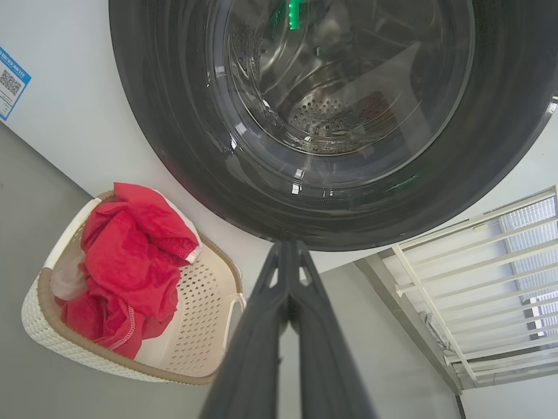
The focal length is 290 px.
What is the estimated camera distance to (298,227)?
0.419 m

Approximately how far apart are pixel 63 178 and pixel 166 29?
341mm

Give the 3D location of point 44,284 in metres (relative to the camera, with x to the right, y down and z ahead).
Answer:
(-0.241, 0.077, 0.293)

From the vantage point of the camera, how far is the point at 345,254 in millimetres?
491

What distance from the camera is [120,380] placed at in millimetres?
427

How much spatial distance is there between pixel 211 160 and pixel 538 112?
14.73 inches

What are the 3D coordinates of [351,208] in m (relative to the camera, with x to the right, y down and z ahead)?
(0.104, -0.001, 0.397)

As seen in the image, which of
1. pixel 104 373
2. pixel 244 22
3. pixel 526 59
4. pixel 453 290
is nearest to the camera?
pixel 526 59

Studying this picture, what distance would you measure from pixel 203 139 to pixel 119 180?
19.1 centimetres

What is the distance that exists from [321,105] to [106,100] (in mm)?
286

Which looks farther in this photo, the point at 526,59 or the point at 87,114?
the point at 87,114

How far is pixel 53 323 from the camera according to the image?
0.937 ft

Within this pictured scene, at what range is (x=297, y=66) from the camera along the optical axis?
1.152ft

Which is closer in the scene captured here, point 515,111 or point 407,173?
point 515,111

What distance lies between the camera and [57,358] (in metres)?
0.377

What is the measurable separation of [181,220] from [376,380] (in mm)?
1159

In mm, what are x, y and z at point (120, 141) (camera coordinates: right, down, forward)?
(-229, -99, 410)

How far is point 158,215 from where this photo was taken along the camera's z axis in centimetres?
40.5

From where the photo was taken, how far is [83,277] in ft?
1.240

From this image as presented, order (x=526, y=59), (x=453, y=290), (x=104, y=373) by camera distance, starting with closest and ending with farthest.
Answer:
1. (x=526, y=59)
2. (x=104, y=373)
3. (x=453, y=290)

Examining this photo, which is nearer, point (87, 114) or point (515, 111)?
point (515, 111)

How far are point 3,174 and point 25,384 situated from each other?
28.9 centimetres

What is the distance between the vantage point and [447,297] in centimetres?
156.5
